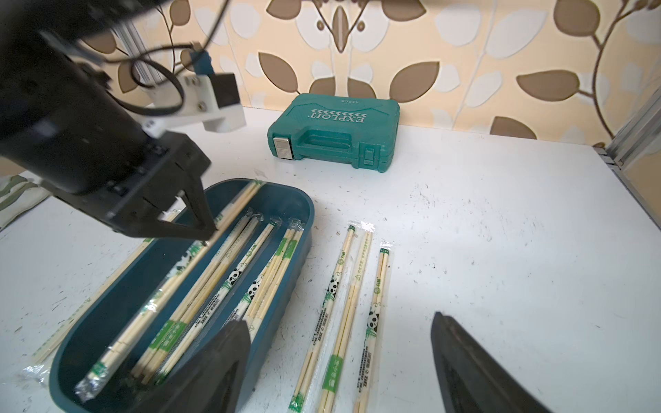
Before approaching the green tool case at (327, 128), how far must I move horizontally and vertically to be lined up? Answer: Left by 1.9 cm, then up by 0.8 cm.
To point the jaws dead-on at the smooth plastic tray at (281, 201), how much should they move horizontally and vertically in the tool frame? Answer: Left by 8.0 cm, then down by 5.9 cm.
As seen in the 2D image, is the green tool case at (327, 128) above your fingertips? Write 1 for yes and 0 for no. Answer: 1.
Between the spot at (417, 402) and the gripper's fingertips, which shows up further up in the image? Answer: The gripper's fingertips.
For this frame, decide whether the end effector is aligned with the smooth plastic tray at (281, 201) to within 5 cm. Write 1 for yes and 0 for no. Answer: 0
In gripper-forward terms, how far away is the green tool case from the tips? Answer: ~40.5 cm.
